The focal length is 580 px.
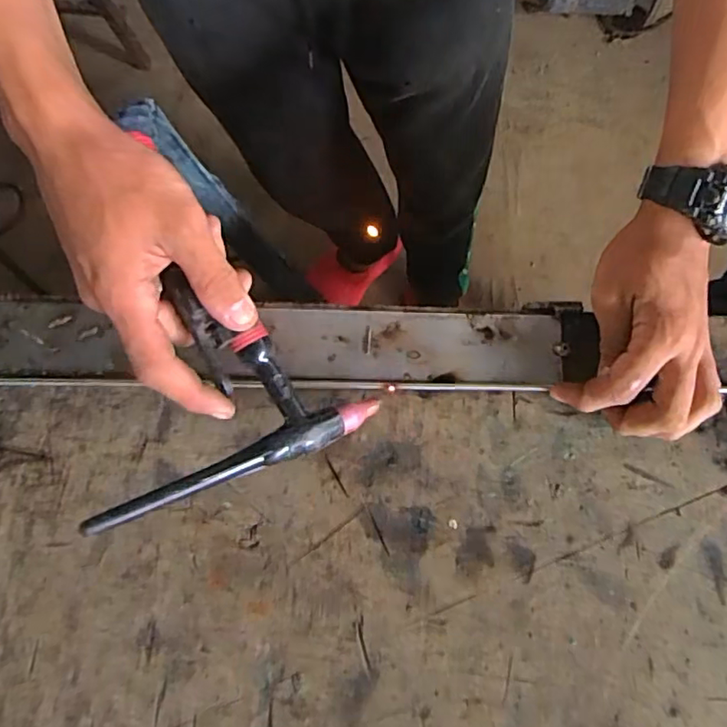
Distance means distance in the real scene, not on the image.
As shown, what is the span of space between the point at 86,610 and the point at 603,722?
306 mm

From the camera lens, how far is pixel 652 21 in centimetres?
118.3

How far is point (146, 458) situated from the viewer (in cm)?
38.7

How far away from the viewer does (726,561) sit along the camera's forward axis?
0.339 metres

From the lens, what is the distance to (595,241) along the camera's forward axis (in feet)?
3.882

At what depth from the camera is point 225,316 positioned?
31.9 cm

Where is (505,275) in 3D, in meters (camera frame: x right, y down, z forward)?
(0.305, -0.187, 1.187)

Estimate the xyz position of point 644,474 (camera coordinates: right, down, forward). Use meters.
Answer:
(0.179, 0.069, 0.353)

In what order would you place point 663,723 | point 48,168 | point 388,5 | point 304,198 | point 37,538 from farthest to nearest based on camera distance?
point 304,198, point 388,5, point 37,538, point 663,723, point 48,168

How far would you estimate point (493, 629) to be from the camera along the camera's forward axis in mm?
343

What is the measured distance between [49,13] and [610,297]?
1.091 feet

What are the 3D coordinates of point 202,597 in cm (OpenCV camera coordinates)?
(-9.2, 13.7, 36.3)

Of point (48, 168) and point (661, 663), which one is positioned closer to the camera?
point (48, 168)

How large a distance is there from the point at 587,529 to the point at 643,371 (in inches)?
4.08

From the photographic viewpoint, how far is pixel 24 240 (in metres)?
1.314

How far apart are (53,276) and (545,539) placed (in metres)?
1.263

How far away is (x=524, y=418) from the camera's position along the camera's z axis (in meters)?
0.369

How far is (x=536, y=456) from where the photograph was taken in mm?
363

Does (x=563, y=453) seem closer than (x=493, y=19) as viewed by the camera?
Yes

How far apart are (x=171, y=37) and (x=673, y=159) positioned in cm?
44.4

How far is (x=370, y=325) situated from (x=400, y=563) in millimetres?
151

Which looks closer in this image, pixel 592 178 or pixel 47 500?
pixel 47 500

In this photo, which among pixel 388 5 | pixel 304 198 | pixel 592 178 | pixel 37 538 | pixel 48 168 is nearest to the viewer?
pixel 48 168
